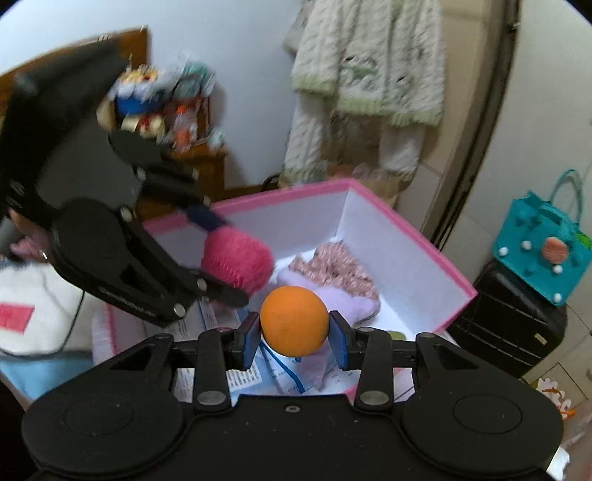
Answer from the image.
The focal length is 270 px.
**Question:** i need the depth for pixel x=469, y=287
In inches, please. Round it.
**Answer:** 9 inches.

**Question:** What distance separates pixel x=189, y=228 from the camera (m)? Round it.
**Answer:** About 0.26 meters from the camera.

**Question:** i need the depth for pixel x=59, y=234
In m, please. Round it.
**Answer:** Maybe 0.09 meters.

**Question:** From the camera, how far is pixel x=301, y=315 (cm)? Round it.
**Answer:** Somewhere near 13 centimeters.

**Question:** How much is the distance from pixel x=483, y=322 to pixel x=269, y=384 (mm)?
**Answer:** 758 millimeters

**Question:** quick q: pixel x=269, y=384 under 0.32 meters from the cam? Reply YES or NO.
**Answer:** YES

